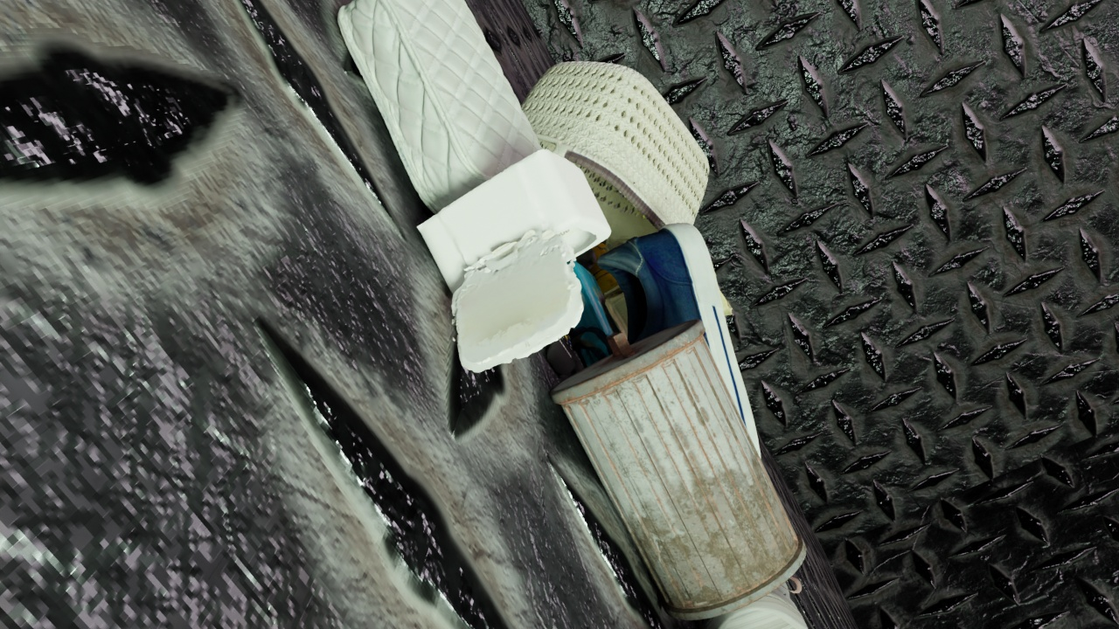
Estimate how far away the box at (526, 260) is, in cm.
51.7
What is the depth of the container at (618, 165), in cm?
86.7
